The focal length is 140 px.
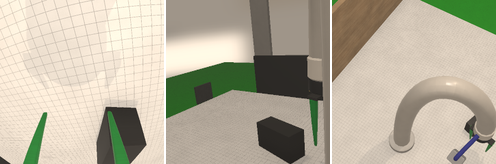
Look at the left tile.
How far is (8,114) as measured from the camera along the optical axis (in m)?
0.202

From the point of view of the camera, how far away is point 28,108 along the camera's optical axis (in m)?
0.190

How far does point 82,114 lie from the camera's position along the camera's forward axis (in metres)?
0.193

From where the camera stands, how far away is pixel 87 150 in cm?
26.2

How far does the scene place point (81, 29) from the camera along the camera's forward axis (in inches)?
4.87

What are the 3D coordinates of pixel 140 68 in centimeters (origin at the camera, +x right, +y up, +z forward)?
(6.3, 1.5, 14.6)

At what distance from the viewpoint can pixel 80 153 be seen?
0.272 metres

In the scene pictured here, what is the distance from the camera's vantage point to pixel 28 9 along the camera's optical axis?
11.2cm

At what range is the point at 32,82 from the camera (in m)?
0.162

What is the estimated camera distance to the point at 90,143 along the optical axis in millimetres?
244
